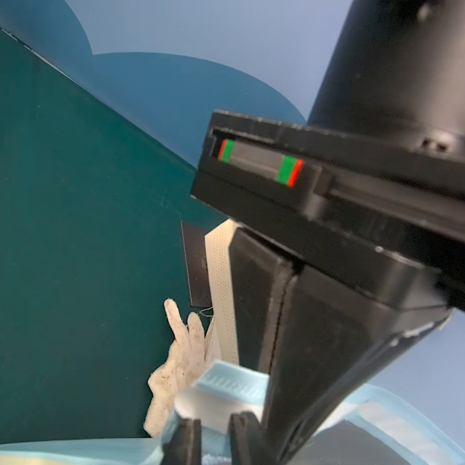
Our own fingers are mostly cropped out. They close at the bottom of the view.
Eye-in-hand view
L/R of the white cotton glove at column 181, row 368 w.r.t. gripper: left
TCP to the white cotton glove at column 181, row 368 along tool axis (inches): 10.4
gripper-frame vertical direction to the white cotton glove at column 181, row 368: down
